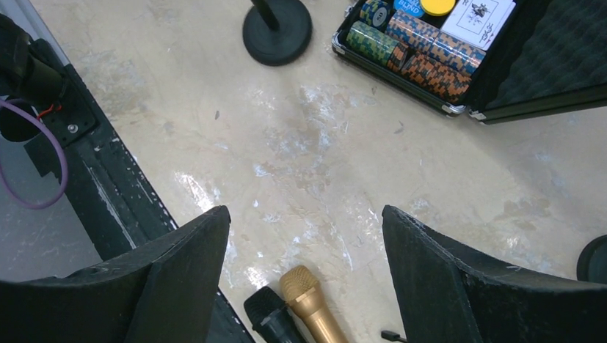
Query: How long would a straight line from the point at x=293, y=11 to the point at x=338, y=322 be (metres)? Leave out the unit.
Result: 0.453
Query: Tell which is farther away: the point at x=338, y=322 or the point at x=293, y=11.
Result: point at x=293, y=11
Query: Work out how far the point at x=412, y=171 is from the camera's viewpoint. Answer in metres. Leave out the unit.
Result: 0.438
